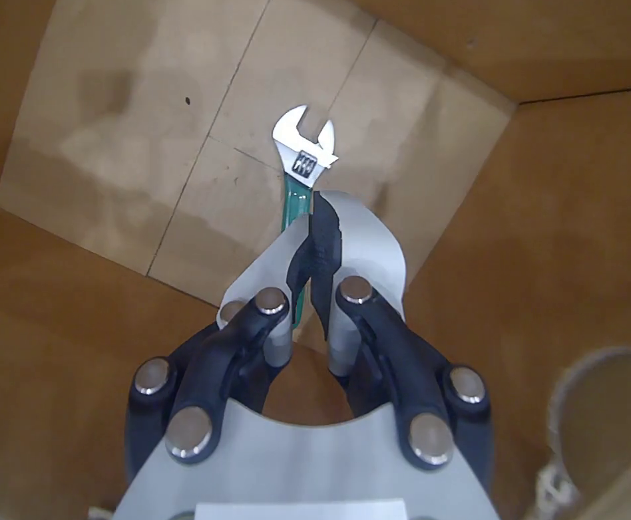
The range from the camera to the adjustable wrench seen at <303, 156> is 0.192 m.
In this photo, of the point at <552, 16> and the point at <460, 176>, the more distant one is the point at <460, 176>.
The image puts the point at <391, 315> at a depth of 0.085 m.
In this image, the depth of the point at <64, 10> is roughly 0.162 m.
